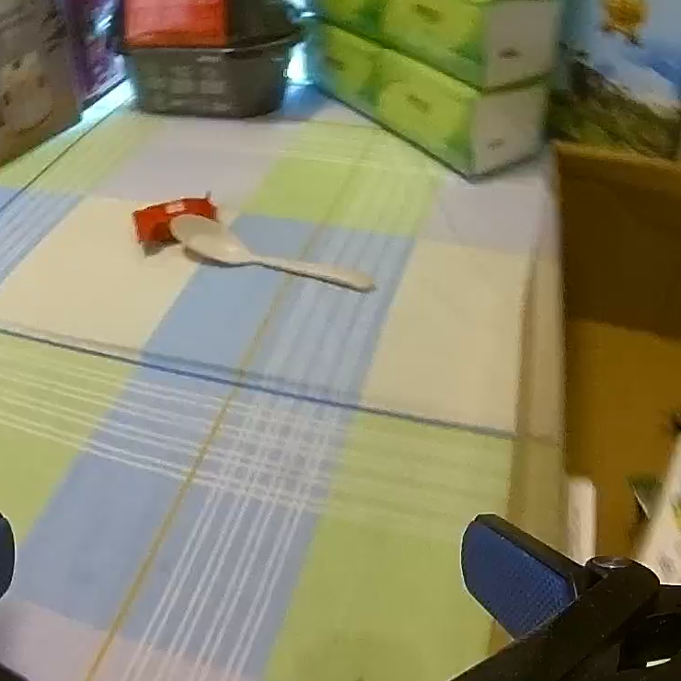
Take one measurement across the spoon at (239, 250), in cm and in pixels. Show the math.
Physical span ≈ 13.3 cm
Opposite edges: (170, 226), (338, 285)
Span in pixels = √((338 - 170)² + (285 - 226)²) = 178 px
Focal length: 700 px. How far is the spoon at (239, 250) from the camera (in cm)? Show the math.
Distance from the camera = focal length × physical span / span in pixels = 700 × 13.3 / 178 = 52.3 cm
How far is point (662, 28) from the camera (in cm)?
42.7
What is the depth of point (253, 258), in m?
0.50
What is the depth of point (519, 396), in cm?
39.3
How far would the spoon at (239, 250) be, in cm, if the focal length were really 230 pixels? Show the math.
Distance from the camera = focal length × physical span / span in pixels = 230 × 13.3 / 178 = 17.2 cm
